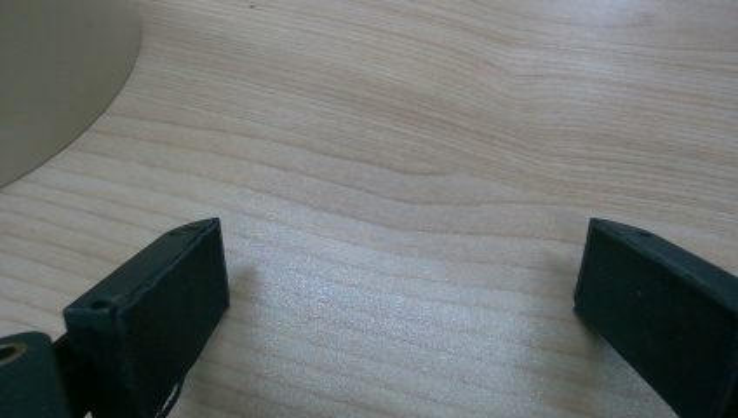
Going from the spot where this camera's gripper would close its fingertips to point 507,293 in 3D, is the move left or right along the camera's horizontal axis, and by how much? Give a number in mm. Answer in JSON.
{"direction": "right", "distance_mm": 28}

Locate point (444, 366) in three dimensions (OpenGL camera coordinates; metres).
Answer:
(0.019, -0.038, -0.091)

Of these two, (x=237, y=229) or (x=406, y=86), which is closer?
(x=237, y=229)

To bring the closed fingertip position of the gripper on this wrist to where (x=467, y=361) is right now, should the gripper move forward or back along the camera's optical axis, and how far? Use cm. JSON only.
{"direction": "back", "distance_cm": 2.1}

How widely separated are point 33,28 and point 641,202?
0.178 metres

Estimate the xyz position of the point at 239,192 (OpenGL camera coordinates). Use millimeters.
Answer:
(-38, 5, -113)

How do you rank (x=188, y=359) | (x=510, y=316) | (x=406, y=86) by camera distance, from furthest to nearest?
(x=406, y=86) → (x=510, y=316) → (x=188, y=359)

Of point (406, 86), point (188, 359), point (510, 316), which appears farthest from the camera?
point (406, 86)

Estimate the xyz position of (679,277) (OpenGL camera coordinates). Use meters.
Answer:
(0.051, -0.011, -0.061)

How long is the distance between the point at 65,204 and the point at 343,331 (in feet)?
0.300

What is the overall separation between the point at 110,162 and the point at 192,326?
0.076m

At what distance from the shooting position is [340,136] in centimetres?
12.2

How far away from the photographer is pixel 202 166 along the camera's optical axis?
0.384 feet

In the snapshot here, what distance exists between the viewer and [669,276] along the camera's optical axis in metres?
0.063

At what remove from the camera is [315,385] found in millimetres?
90

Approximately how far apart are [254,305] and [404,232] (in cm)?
4.5

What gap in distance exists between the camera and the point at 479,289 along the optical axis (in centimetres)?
9.9

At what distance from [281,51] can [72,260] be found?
9.5 cm

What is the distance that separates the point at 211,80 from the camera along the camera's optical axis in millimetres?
133

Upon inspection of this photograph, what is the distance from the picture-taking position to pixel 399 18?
14.8cm

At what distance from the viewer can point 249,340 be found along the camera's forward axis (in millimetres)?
94

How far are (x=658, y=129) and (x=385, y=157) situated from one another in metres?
0.091

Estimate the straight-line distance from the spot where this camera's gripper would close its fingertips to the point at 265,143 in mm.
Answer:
51

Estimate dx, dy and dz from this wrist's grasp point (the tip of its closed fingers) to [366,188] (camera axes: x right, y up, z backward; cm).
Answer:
(-0.9, 1.2, -0.1)

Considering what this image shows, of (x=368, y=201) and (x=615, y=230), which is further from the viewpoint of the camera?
(x=368, y=201)

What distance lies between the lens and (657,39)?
14.3 centimetres
